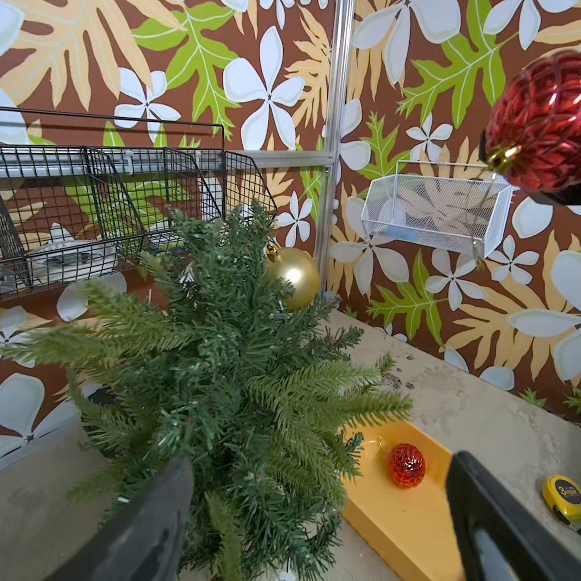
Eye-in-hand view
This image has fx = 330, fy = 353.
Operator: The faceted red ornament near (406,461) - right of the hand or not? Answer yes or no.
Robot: Yes.
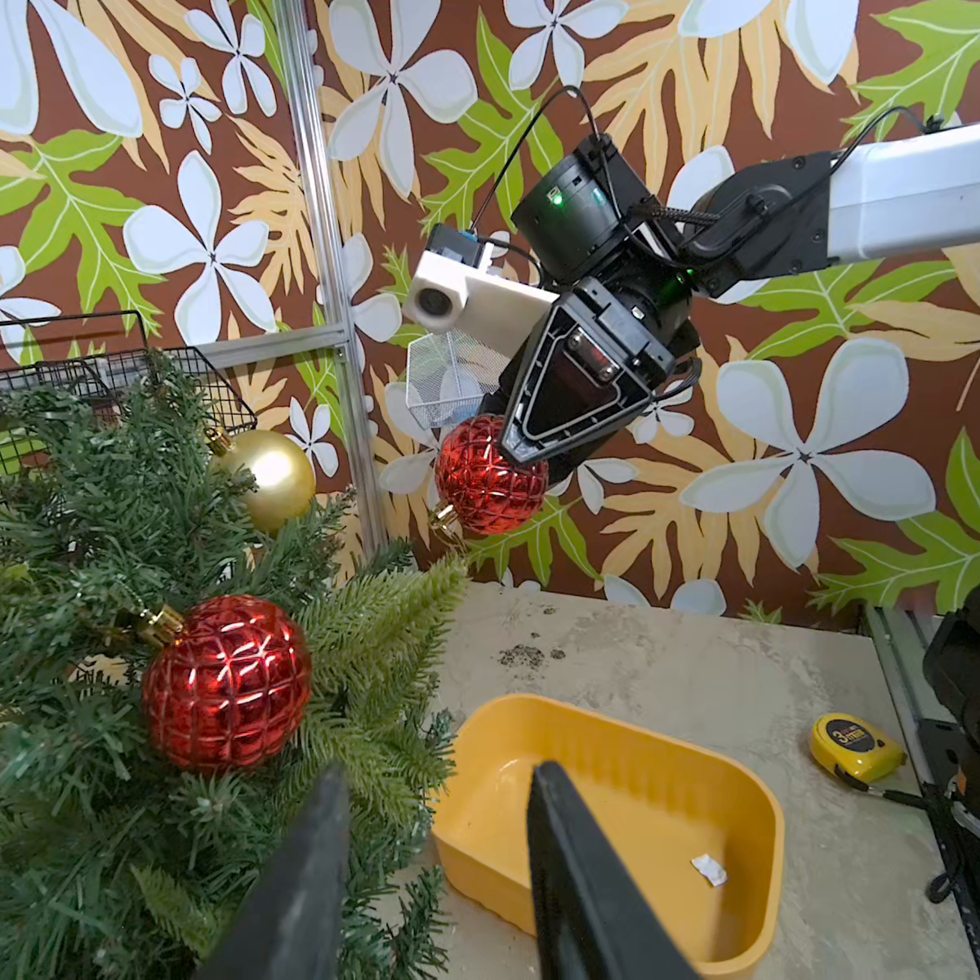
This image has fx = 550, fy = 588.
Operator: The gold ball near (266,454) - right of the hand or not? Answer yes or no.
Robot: No.
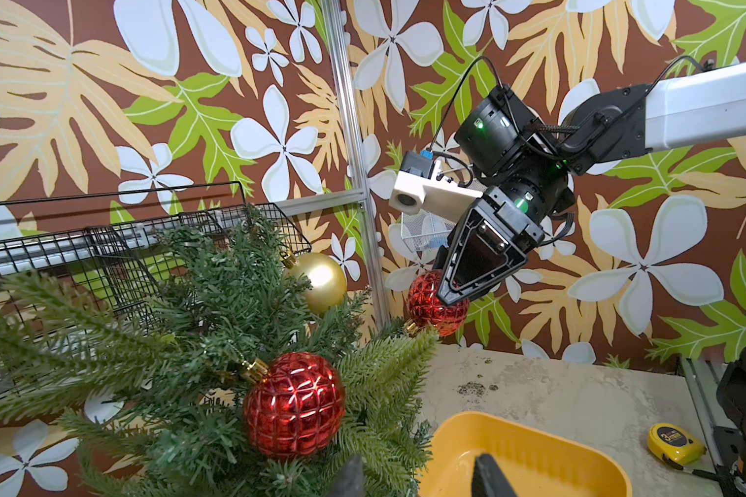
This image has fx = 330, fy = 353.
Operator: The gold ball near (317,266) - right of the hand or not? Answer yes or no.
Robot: No.
